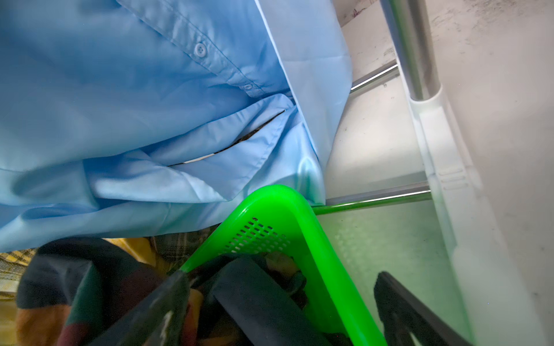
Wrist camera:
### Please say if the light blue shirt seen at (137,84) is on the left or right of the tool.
left

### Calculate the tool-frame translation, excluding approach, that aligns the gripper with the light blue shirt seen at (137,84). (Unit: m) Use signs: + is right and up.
[-0.138, 0.075]

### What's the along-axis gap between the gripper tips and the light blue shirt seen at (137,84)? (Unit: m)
0.138

